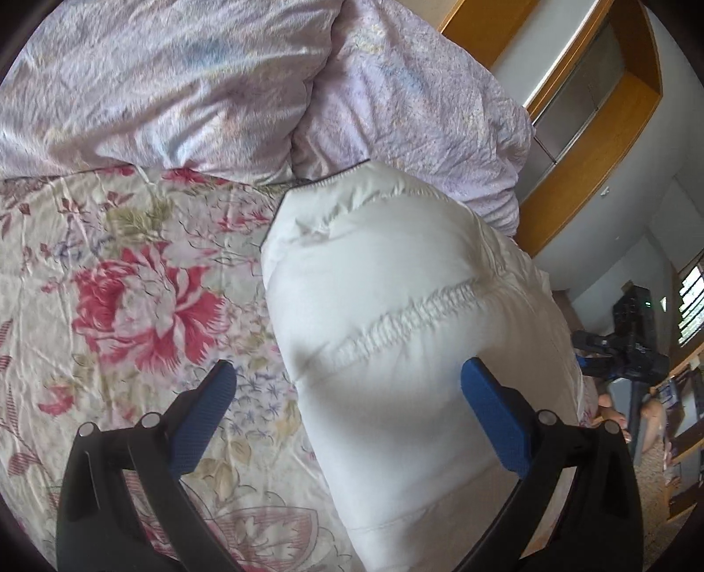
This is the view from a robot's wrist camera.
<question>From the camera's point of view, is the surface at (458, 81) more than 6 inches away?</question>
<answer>Yes.</answer>
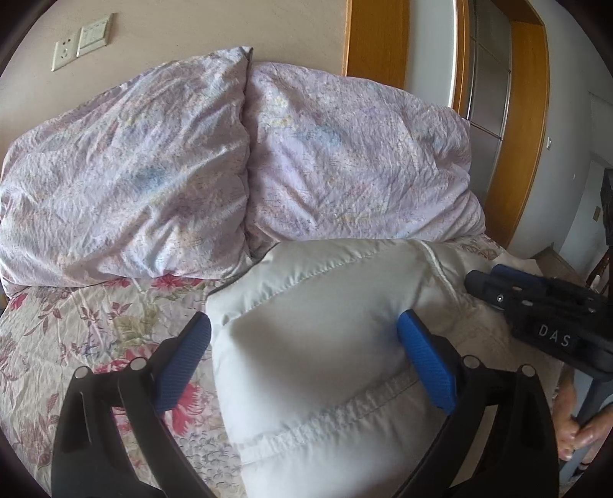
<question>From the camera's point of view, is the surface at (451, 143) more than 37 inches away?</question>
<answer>No.</answer>
